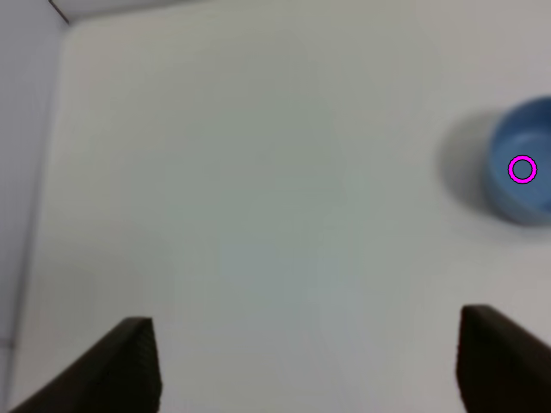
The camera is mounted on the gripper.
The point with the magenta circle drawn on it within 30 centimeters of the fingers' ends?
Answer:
no
